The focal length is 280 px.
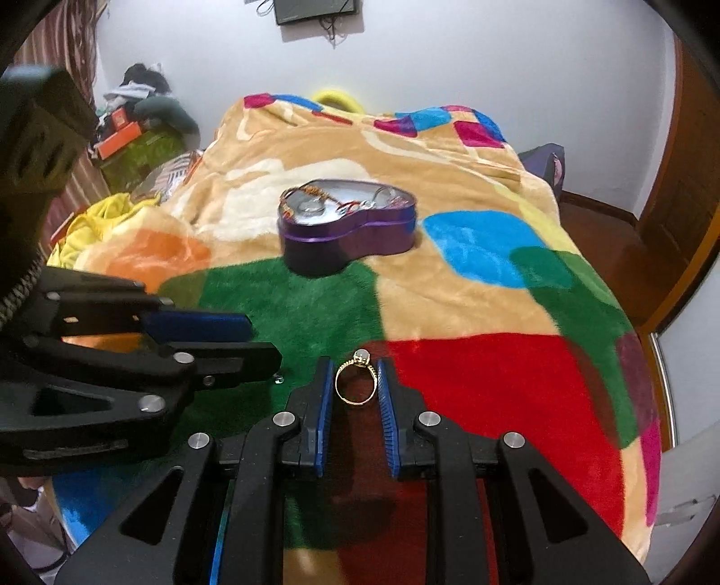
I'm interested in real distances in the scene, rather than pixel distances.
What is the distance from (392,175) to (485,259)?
0.516 feet

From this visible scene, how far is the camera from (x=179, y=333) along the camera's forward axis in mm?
113

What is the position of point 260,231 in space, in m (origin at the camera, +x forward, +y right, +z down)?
(0.221, -0.076, -0.056)

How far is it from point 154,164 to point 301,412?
71.68 inches

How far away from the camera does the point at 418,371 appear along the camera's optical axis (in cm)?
12.5

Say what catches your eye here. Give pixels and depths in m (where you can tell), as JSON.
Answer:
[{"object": "gold ring", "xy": [355, 380]}, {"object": "patchwork fleece blanket", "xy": [472, 279], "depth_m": 0.165}]

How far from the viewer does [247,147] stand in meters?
0.366

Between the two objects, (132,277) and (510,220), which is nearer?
(132,277)

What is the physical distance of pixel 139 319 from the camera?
10.5 centimetres

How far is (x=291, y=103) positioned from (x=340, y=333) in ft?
2.233

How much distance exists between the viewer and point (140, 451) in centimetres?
4.6

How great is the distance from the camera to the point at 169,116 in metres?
1.132

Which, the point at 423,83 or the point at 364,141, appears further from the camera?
the point at 423,83

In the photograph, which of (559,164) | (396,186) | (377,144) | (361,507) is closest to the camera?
(361,507)

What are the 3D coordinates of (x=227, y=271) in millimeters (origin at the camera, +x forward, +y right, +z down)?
(191, -92, -20)

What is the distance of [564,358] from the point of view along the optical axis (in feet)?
0.381

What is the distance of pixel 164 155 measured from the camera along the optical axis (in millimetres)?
1274

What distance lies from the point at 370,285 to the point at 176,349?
0.109 metres
